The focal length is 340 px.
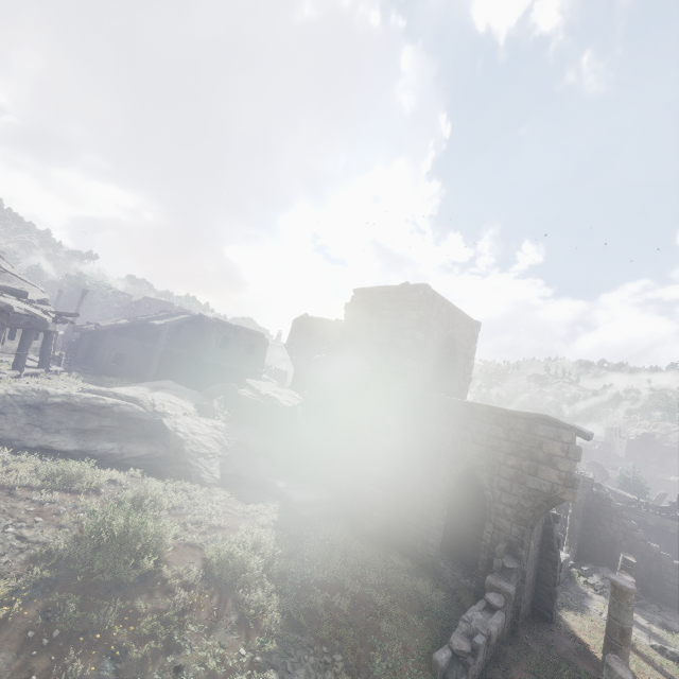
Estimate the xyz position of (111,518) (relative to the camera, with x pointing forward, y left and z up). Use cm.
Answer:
(790, 530, -416)

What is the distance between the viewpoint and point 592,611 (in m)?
15.7

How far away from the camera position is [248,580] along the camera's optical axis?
7.94m

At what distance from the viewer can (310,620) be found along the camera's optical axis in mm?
7832

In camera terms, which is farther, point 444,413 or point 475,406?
point 444,413

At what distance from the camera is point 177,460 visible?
513 inches

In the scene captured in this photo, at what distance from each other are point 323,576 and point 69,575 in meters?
5.77

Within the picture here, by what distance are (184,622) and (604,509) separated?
83.8 ft

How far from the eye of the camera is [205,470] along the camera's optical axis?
43.1ft

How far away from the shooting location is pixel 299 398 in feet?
66.2

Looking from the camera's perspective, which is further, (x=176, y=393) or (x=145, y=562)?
(x=176, y=393)

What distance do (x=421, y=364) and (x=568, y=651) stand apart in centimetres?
1052

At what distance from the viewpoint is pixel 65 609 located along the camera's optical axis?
598cm

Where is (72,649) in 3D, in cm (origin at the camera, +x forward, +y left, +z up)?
(554, 435, -506)

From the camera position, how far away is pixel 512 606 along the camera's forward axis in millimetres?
10406

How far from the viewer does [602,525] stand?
2148 centimetres

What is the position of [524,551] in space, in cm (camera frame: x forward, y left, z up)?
(1073, -585, -669)

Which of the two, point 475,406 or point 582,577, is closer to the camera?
point 475,406

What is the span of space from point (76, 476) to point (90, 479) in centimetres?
50

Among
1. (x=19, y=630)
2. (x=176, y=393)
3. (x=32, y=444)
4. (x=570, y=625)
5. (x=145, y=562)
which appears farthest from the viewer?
(x=176, y=393)

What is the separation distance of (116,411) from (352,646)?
11300mm

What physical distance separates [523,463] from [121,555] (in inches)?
451

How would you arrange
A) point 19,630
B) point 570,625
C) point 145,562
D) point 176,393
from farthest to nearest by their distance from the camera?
point 176,393
point 570,625
point 145,562
point 19,630
